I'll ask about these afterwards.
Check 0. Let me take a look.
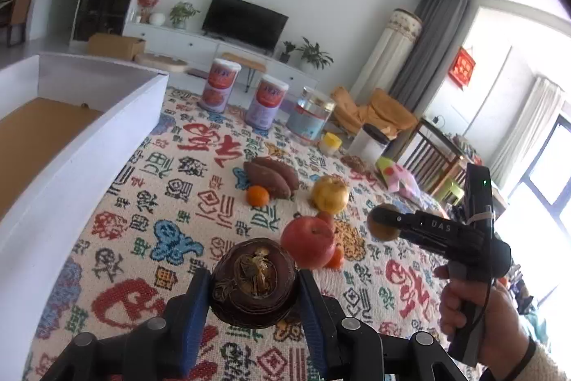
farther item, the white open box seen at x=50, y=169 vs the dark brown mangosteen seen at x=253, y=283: The white open box
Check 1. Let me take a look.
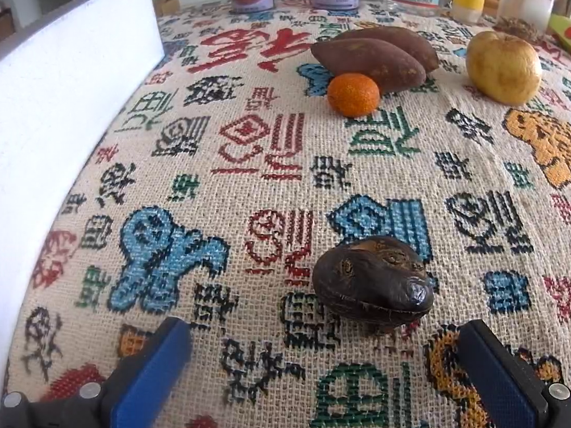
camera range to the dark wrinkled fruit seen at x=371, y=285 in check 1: 0.096 m
